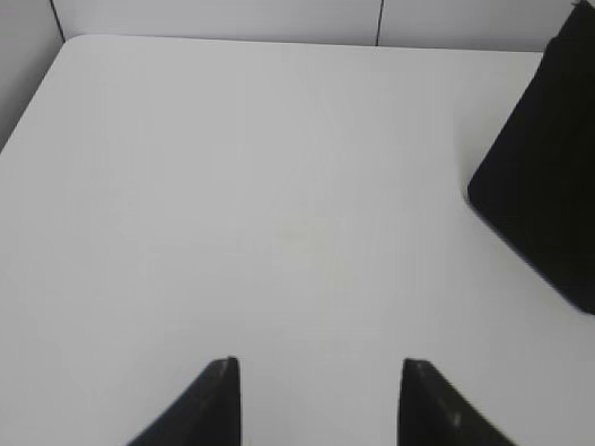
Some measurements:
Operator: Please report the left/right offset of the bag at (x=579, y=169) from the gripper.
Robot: right 187 millimetres
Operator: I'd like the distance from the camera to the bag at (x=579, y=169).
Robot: ~395 millimetres
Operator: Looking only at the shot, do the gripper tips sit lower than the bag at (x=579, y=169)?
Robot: yes
